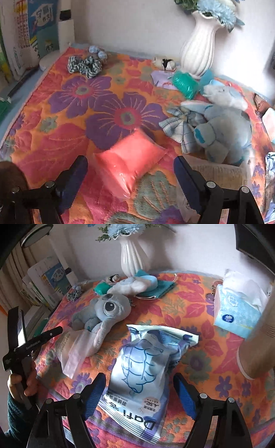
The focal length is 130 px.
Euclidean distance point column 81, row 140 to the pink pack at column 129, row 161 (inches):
2.6
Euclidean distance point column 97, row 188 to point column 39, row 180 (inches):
2.6
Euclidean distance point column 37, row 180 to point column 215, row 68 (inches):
22.3
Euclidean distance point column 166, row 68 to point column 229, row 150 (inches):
9.1
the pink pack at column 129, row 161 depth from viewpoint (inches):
4.7
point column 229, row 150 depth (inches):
5.1
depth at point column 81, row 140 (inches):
5.7
